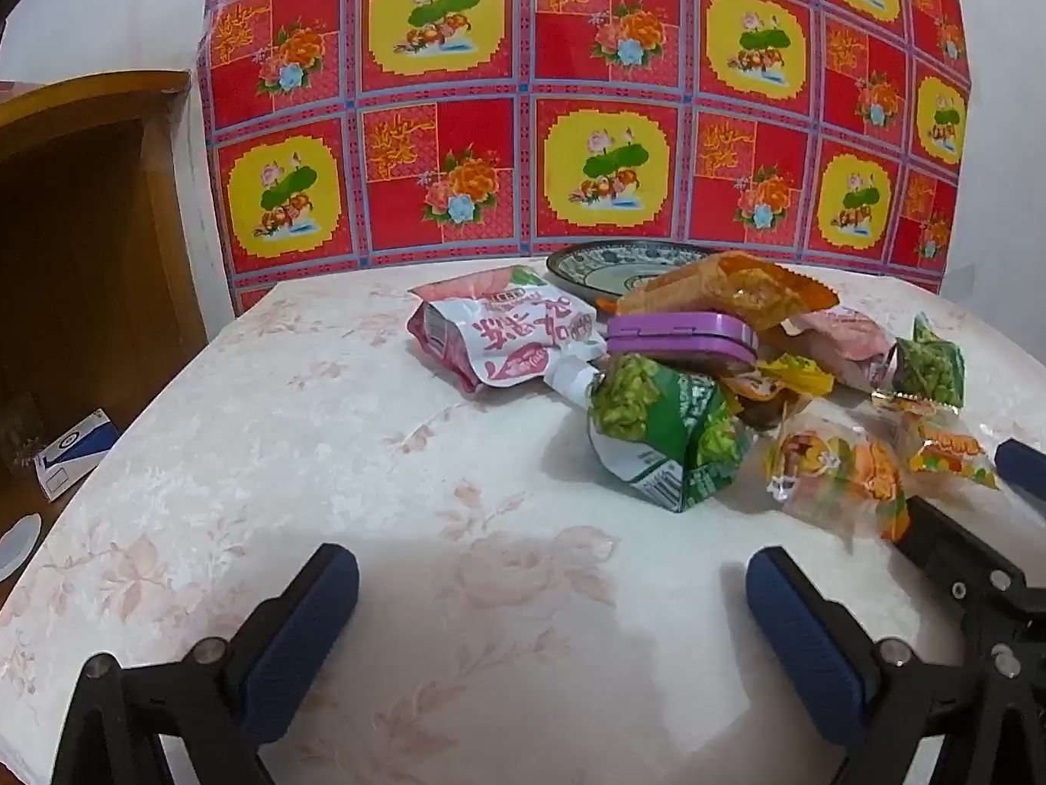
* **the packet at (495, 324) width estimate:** 7.7 cm
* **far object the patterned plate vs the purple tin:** the patterned plate
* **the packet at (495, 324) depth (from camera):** 18.0 cm
